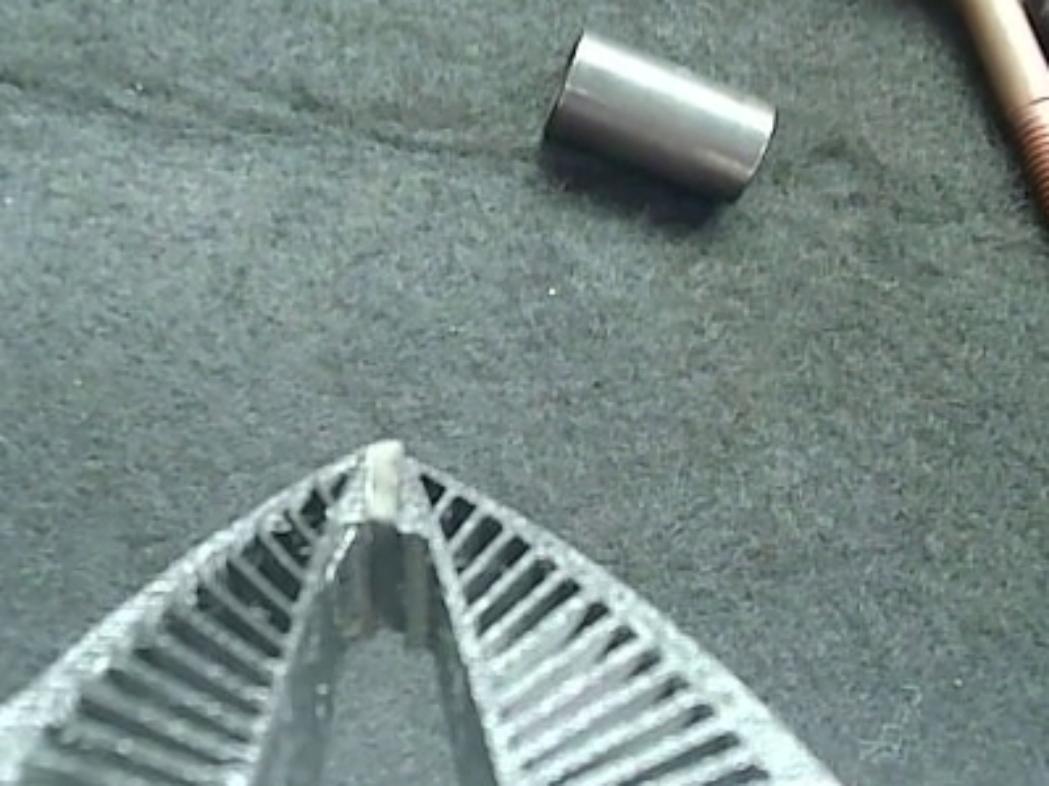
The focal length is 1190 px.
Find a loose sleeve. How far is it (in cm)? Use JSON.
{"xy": [661, 114], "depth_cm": 18.4}
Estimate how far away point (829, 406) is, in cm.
18.7
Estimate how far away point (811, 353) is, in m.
0.189
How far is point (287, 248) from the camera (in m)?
0.177
